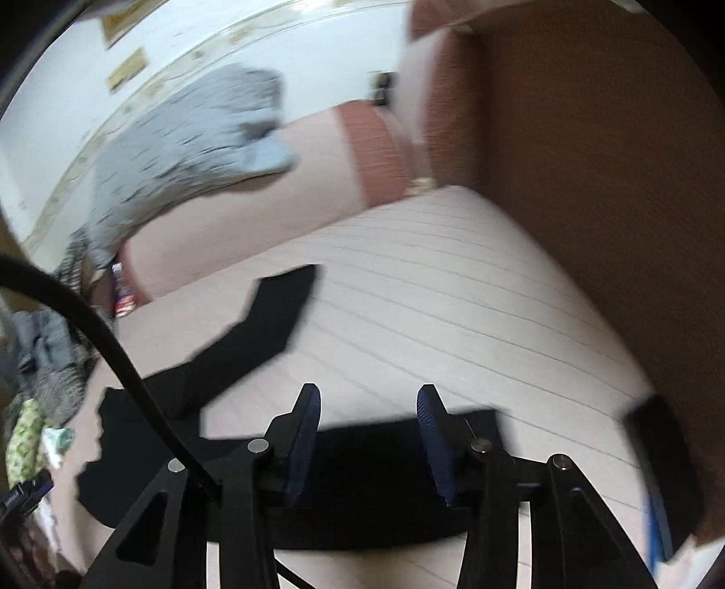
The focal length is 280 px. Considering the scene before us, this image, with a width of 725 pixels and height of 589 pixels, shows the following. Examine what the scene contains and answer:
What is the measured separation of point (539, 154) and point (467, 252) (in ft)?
0.613

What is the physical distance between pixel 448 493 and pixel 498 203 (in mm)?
514

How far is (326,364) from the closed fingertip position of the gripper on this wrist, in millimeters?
166

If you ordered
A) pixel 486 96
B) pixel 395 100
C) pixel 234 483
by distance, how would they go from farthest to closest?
pixel 395 100, pixel 486 96, pixel 234 483

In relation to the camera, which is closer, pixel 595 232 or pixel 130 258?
pixel 595 232

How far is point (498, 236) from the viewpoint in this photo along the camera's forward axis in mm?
360

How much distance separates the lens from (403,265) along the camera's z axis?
364 mm

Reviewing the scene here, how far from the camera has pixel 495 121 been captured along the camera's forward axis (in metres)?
0.362

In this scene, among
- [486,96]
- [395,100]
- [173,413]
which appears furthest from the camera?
[395,100]

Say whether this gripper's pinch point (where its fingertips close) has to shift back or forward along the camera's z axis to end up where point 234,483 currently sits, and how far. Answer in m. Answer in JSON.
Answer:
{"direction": "back", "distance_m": 0.071}

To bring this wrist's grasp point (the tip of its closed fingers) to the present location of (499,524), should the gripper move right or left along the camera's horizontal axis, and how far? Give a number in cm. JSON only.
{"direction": "right", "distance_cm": 2.9}

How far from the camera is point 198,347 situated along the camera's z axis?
37.4 cm

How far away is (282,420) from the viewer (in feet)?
0.289

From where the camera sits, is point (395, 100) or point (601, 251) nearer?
point (601, 251)

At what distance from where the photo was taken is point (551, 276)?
0.932 ft

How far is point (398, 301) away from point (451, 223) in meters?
0.184

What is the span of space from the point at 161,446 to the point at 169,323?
28.2cm

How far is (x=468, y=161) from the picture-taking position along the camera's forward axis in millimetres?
466

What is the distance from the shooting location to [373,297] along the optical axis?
0.338 m

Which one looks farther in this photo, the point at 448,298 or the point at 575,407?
the point at 448,298

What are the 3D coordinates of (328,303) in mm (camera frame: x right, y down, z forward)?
(-48, -21, 355)

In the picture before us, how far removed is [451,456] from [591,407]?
0.635ft

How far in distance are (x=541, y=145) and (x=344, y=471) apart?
446mm

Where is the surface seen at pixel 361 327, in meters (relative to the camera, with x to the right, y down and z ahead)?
(-0.005, 0.008, 0.312)

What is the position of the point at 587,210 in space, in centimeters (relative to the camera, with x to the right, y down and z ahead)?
(25.7, -12.8, 23.0)

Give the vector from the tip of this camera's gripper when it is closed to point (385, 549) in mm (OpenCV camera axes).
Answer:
(13, 130, 23)

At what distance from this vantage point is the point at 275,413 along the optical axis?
266 mm
